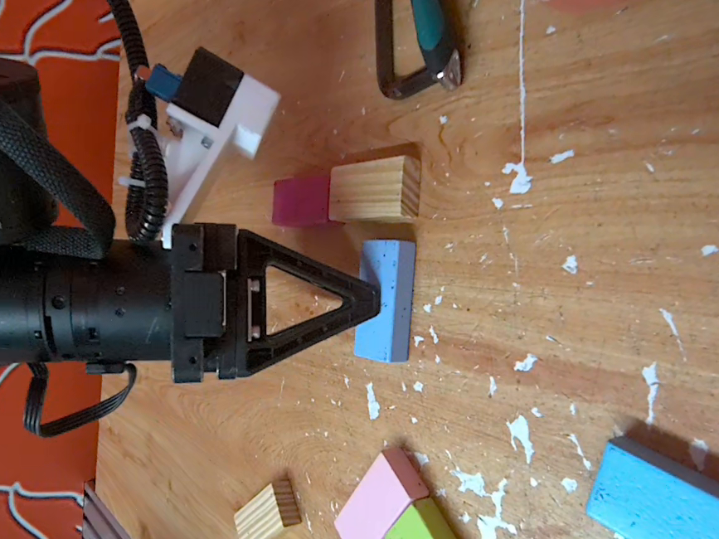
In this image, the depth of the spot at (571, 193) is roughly 24.0 cm.
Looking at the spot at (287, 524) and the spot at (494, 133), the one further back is the spot at (287, 524).
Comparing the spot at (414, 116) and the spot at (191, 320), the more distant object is the spot at (414, 116).
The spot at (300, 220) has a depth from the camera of 35.7 cm.
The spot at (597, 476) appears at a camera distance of 20.6 cm.
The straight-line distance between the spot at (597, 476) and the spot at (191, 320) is 17.5 cm.
